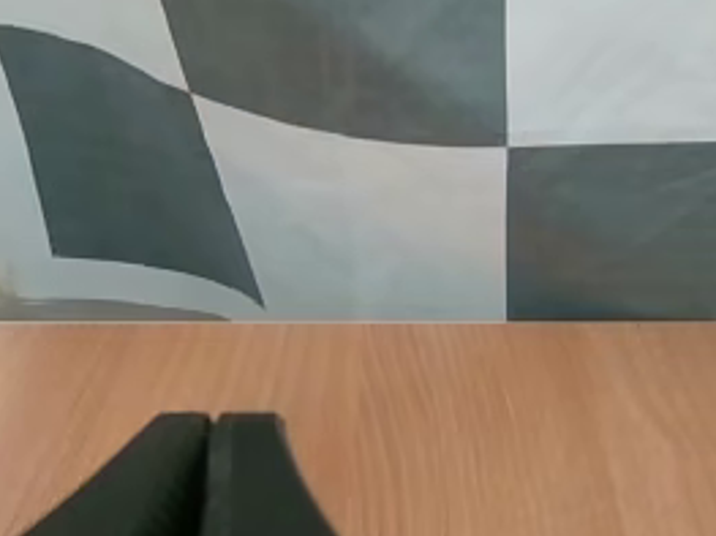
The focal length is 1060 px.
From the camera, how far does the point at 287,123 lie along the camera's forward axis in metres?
0.45

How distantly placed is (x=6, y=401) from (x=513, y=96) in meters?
0.24

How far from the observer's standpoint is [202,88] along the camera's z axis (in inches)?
17.74

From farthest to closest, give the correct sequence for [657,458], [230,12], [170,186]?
[170,186] > [230,12] > [657,458]

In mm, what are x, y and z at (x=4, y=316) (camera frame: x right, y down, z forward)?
(-181, 25, 537)

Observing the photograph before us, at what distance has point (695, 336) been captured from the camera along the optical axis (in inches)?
17.59

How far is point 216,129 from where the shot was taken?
458 mm

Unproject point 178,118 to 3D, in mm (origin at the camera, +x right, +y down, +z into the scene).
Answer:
(-78, -65, 459)

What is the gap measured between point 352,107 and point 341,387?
116 mm

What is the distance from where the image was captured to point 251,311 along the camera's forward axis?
49.2cm

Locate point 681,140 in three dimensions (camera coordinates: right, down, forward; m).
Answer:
(0.133, -0.053, 0.438)

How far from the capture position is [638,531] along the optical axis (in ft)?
1.13

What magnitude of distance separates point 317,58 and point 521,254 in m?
0.12

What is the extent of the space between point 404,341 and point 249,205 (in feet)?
0.30

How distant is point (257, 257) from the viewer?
480mm

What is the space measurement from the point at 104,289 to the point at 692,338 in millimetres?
272

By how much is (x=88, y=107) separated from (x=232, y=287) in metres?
0.10

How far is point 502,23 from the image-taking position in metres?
0.43

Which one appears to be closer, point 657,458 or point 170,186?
point 657,458

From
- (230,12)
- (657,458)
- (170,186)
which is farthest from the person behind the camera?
(170,186)

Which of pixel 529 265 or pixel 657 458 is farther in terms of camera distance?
pixel 529 265

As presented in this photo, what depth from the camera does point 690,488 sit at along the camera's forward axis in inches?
14.19

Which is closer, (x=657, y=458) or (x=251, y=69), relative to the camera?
(x=657, y=458)
